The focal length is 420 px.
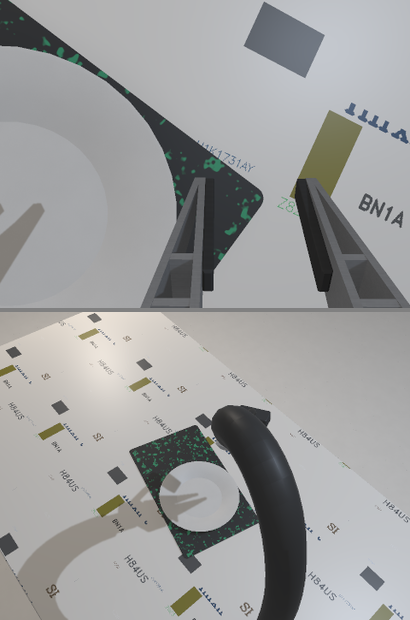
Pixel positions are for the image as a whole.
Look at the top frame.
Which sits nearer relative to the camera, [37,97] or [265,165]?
[37,97]

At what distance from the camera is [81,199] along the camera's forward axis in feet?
0.957

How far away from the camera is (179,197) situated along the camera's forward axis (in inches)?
12.05

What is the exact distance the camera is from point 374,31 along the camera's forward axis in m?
0.321

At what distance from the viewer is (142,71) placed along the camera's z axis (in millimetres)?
297

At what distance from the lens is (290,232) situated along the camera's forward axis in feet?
1.065

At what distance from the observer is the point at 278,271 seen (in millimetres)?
326

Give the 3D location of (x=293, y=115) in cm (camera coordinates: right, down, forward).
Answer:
(6.7, -2.9, 31.7)

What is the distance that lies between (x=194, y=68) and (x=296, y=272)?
0.174 m

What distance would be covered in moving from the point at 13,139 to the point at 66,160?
0.120 ft

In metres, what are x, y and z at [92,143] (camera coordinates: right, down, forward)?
(-0.075, -0.007, 0.286)

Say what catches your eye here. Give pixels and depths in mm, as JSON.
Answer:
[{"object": "plate", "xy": [46, 186], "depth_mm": 287}]

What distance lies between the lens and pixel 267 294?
32.6 cm

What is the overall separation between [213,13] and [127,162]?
12.1 centimetres

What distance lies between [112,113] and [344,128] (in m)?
0.175

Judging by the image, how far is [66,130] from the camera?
28.4cm
